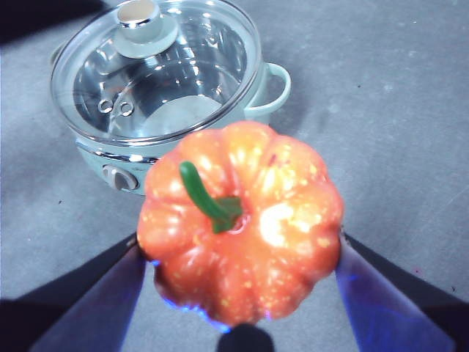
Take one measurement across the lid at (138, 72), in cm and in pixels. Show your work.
Real size ≈ 23.9 cm
Endpoints: (53, 72), (256, 72)
Apparent size = 256 − 53 = 203 px
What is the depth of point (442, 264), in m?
0.359
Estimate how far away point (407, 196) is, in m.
0.403
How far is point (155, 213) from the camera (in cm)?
12.3
